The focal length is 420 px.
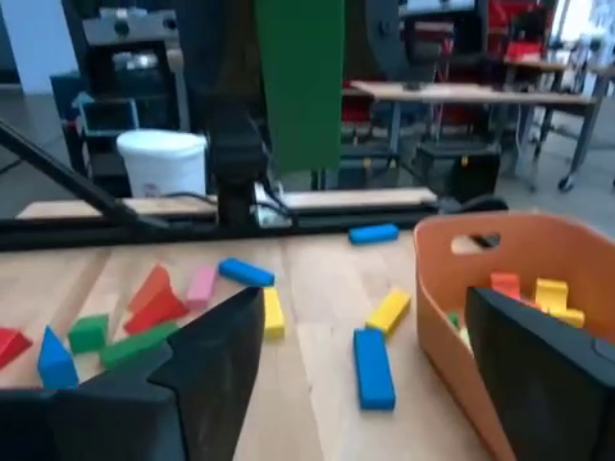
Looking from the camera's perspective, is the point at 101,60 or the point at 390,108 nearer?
the point at 101,60

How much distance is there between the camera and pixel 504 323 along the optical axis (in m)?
0.084

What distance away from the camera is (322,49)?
0.123 meters

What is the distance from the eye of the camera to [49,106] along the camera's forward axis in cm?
467.2

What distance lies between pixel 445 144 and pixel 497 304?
2515 mm

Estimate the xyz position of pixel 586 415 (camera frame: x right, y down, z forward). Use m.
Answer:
(0.043, 0.029, 0.062)

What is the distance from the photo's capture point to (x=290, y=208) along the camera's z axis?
66.9 cm

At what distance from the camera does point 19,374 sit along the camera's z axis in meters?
0.382

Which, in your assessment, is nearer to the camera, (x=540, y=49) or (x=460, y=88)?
(x=460, y=88)

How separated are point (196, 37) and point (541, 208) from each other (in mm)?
3134

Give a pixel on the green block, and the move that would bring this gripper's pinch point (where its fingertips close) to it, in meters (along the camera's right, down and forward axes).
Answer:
(300,77), offset (-0.017, -0.066, 0.020)

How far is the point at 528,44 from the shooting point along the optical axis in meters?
3.690

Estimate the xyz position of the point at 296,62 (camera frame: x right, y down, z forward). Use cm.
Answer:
(-0.3, -5.0, 12.5)

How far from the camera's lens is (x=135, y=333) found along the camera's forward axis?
1.370 feet

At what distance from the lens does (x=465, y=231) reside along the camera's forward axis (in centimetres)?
42.6

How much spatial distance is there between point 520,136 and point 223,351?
392.5 centimetres

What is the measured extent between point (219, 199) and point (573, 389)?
576 millimetres

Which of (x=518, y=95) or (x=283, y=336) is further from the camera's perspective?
(x=518, y=95)
